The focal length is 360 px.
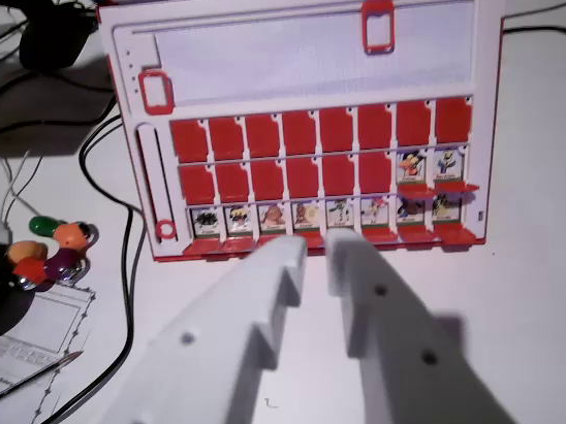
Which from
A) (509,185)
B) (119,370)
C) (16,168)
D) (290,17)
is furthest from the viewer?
(16,168)

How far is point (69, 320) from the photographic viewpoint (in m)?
0.333

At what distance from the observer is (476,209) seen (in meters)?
0.314

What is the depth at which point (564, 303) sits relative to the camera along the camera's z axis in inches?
11.79

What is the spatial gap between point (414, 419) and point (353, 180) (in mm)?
268

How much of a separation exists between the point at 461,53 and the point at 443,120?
0.168 ft

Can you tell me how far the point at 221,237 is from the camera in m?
0.334

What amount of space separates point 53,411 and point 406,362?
1.141 feet

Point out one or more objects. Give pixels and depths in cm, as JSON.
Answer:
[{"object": "pen", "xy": [30, 378], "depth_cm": 31.3}]

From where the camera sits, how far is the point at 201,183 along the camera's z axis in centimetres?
31.6

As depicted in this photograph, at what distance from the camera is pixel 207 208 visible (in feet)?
1.069

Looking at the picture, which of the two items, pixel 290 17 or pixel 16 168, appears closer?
pixel 290 17

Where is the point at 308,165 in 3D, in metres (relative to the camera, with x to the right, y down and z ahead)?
(0.022, -0.040, 0.306)

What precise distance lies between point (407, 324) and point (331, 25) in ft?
0.863

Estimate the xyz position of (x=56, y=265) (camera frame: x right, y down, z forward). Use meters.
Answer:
(-0.211, 0.050, 0.338)

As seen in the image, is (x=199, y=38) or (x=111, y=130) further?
(x=111, y=130)

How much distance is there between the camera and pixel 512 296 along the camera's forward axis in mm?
306

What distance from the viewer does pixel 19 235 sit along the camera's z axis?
0.378 metres
